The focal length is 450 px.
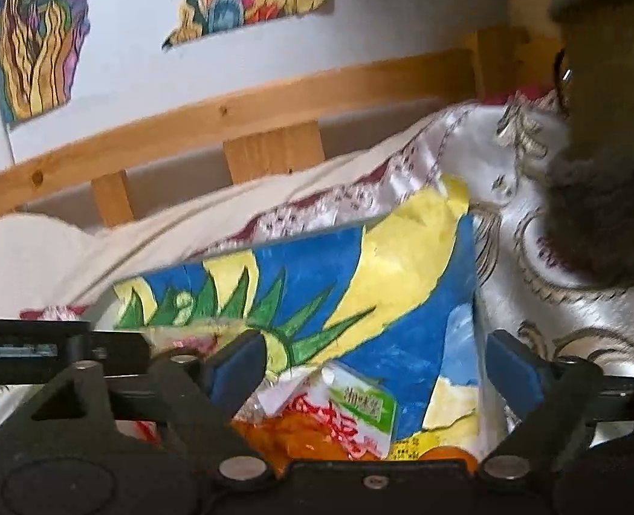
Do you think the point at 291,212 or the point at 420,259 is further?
the point at 291,212

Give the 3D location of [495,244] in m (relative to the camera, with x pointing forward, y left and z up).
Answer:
(0.263, -0.109, 0.007)

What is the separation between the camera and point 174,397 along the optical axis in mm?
81

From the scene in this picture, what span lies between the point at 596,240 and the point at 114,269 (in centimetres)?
46.3

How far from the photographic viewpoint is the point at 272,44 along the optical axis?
0.556 metres

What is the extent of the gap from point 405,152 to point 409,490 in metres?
0.417

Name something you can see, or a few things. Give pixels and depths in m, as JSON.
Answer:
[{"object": "wall", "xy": [135, 29], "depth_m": 0.536}]

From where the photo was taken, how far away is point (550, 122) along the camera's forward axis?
292 mm

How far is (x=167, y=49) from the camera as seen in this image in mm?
550

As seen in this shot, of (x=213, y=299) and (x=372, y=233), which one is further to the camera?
(x=213, y=299)

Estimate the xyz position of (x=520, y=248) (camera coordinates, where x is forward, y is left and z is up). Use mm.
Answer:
(244, -118, 4)

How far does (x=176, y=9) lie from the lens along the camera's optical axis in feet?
1.744

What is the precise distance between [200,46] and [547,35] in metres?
0.441

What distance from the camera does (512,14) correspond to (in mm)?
497

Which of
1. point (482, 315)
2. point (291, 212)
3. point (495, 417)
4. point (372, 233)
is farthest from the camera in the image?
point (291, 212)

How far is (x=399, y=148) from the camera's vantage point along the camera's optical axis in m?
0.461

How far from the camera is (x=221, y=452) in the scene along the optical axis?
63mm

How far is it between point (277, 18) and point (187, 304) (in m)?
0.389
